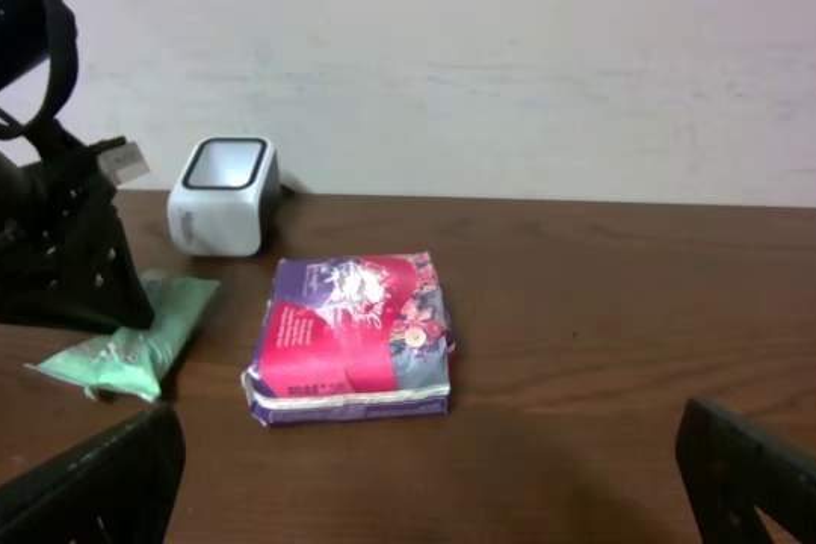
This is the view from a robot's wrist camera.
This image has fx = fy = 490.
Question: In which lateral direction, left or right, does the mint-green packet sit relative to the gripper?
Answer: left

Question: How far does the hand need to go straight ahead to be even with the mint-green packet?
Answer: 0.183 m

